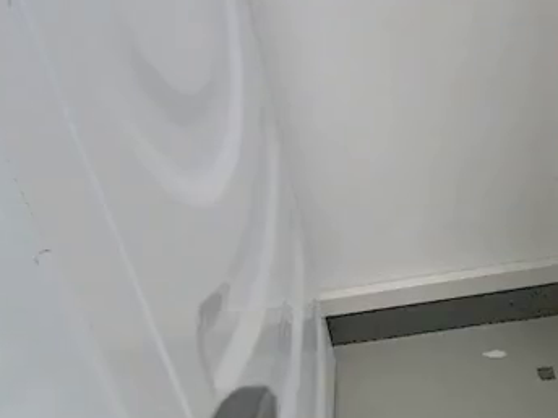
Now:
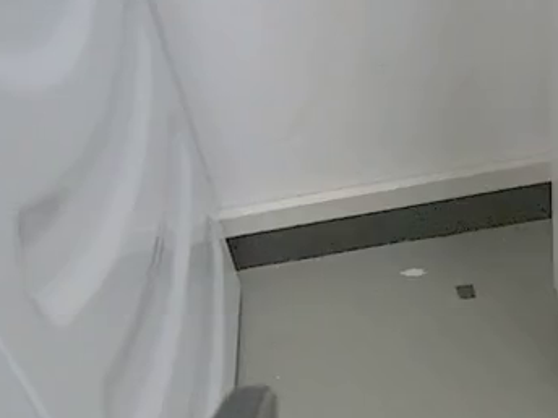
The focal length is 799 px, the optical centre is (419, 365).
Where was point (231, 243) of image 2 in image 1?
[329, 322]
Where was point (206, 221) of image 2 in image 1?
[311, 301]
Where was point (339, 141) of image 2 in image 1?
[434, 232]
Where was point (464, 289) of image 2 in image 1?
[544, 371]
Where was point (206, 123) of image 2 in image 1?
[315, 215]
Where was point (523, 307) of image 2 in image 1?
out of view
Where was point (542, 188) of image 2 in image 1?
out of view
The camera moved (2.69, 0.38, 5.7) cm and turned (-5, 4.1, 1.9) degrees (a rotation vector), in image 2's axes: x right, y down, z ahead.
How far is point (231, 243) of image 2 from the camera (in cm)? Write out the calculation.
Same point in image 1: (329, 322)
Lens distortion: small
Corrected for the turn = (329, 322) rotated by (5, -4.1, -1.9) degrees = (267, 255)
Parallax in x = 267 - 231 = 36 px
Pixels from centre = 267 - 419 = -152 px
Depth = (focal length × move right - pixels from centre × move ahead) / parallax = (799 × 2.69 - (-152) × 5.7) / 36 = (2149.31 - (-866.4)) / 36 = 3015.71 / 36 = 83.8 cm
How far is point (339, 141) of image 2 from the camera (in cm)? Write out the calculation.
Same point in image 1: (434, 232)
Lens distortion: small
Corrected for the turn = (434, 232) rotated by (5, -4.1, -1.9) degrees = (371, 159)
Parallax in x = 371 - 339 = 32 px
Pixels from centre = 371 - 419 = -48 px
Depth = (focal length × move right - pixels from centre × move ahead) / parallax = (799 × 2.69 - (-48) × 5.7) / 32 = (2149.31 - (-273.6)) / 32 = 2422.91 / 32 = 75.7 cm
